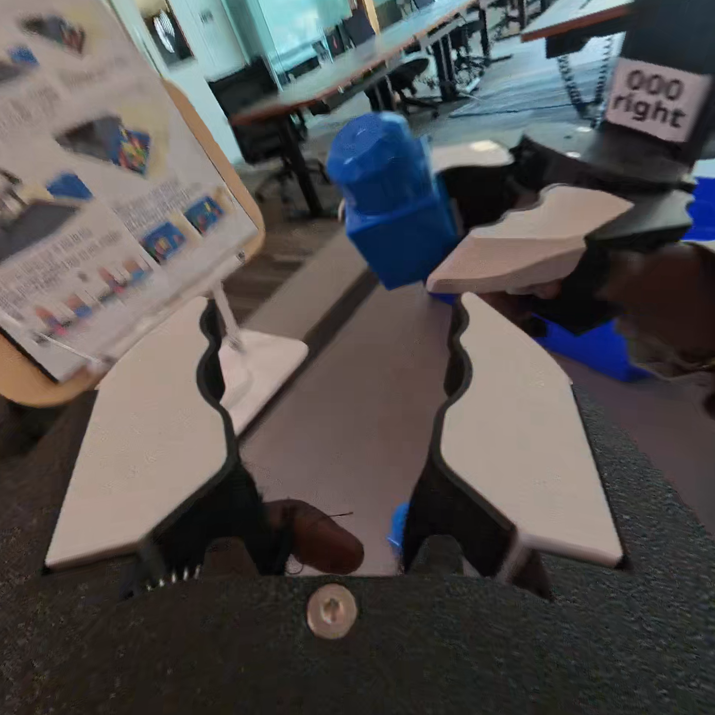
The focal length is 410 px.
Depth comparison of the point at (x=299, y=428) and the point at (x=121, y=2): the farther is the point at (x=121, y=2).
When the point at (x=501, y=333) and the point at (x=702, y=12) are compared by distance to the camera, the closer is the point at (x=501, y=333).
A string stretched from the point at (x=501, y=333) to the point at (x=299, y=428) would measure 39.2 centimetres.
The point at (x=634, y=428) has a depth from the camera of 36.6 centimetres.
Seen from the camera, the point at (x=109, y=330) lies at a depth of 39.9 centimetres.
